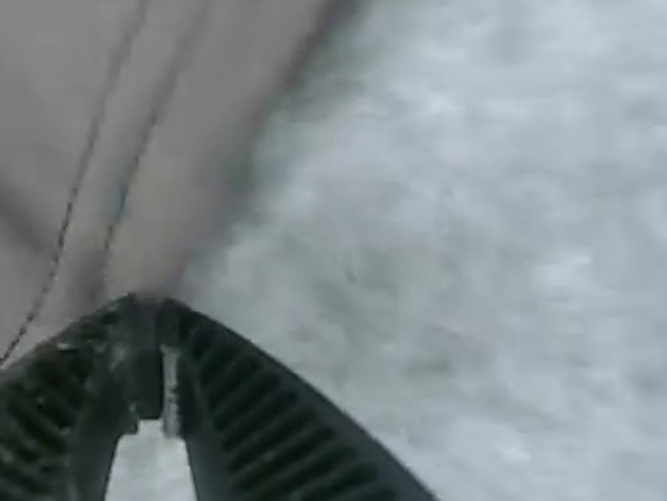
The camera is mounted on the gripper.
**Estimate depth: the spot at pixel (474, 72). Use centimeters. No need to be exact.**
Approx. 13 cm.

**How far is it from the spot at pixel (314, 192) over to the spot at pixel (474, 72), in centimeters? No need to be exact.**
Approx. 3 cm.

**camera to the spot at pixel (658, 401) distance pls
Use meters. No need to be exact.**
Approx. 0.16 m.

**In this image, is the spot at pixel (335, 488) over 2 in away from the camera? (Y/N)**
Y.

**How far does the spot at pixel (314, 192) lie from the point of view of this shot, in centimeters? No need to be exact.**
Approx. 14 cm.

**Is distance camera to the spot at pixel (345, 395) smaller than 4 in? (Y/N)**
N.

